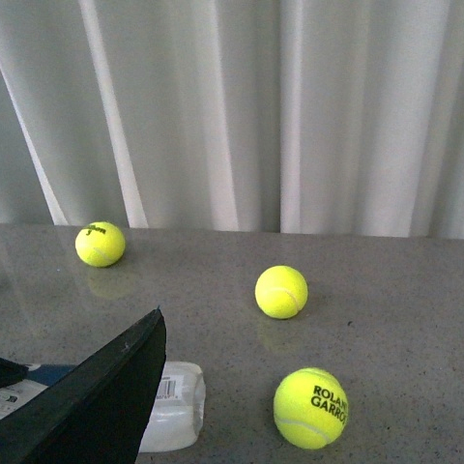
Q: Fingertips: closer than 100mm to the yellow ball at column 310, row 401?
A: No
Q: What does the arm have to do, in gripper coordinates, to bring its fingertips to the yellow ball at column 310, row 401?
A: Right by 10mm, down by 216mm, forward by 137mm
